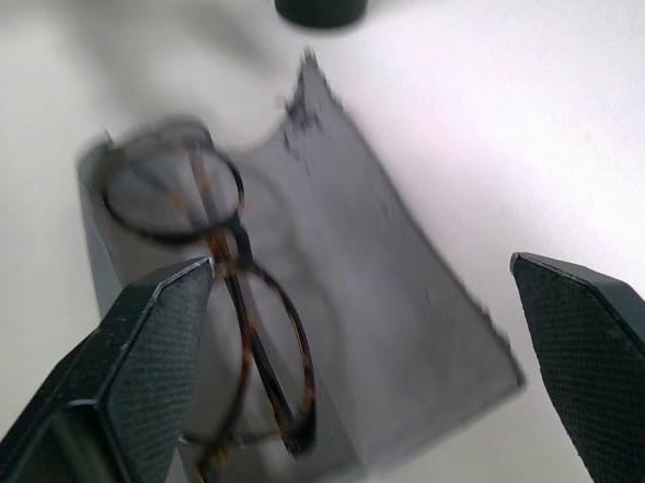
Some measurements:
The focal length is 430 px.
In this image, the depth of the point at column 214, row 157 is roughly 20.9 centimetres.
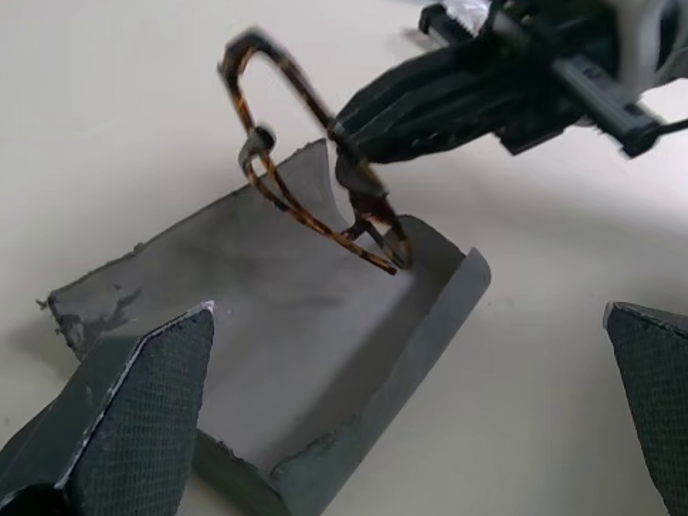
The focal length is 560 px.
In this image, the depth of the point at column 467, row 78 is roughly 20.1 centimetres.
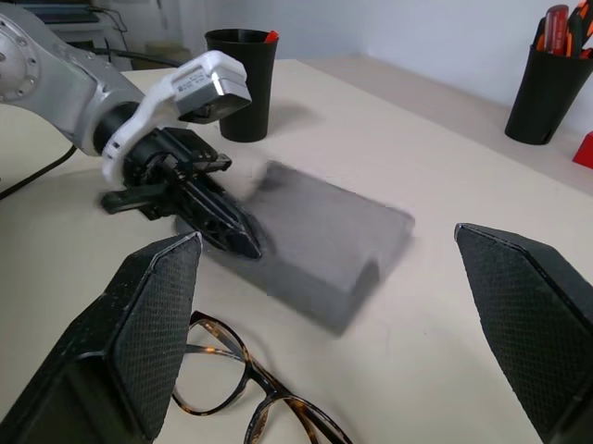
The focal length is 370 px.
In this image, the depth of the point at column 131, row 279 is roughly 7.0 centimetres.
